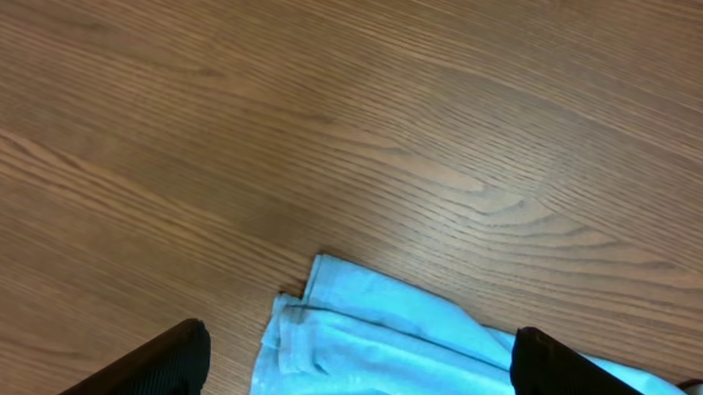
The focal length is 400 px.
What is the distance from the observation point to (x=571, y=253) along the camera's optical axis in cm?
34.6

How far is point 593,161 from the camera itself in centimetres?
34.5

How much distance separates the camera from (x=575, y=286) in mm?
346

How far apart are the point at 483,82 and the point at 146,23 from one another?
307mm

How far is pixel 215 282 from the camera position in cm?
35.7

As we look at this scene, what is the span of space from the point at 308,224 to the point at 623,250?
28.5cm

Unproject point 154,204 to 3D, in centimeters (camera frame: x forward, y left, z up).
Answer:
(35.8, 17.7, -0.6)

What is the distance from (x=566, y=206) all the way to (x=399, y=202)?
150 millimetres

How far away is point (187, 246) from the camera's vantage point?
35.7cm

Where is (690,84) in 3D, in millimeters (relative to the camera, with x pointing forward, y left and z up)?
(342, -305, 102)

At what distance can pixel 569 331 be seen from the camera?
13.62 inches

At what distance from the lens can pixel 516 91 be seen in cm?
34.7

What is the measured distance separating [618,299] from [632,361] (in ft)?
0.190

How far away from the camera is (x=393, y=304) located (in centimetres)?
34.4

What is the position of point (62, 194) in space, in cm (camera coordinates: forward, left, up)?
(36.1, 26.1, 0.3)

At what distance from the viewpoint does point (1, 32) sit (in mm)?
364

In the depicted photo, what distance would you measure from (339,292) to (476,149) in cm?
17.5

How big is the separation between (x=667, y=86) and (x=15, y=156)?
59.1cm
